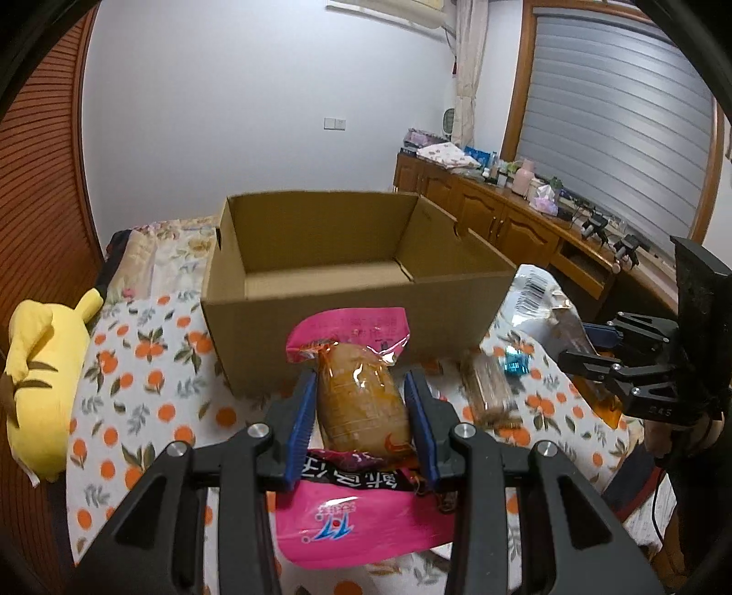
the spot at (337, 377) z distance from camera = 0.104 m
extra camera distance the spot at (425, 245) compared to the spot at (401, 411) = 0.317 m
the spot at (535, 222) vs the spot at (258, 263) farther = the spot at (535, 222)
